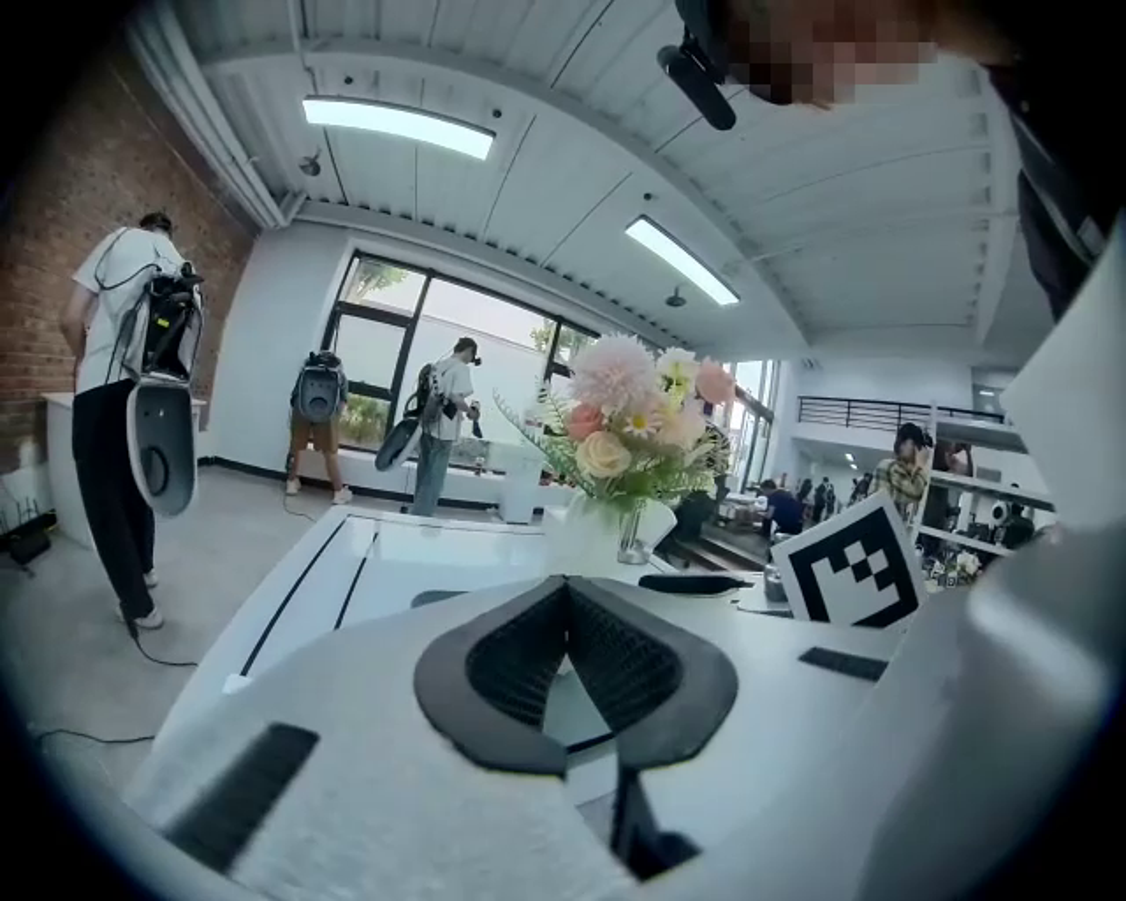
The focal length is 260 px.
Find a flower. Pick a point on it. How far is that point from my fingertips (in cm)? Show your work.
Where the fingertips would meet: pixel (581, 568), depth ≈ 11.0 cm
Flower: pixel (600, 454), depth ≈ 20.8 cm
Forward = object depth − fingertip depth = 20.8 − 11.0 = 9.8 cm
Right of the fingertips ≈ 2.2 cm
Down from the fingertips ≈ -4.7 cm
Total distance = √(forward² + right² + down²) = √(9.8² + 2.2² + (-4.7)²) = 11.1 cm
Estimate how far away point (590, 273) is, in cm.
264.8
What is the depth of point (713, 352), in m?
3.46
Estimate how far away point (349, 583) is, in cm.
28.7
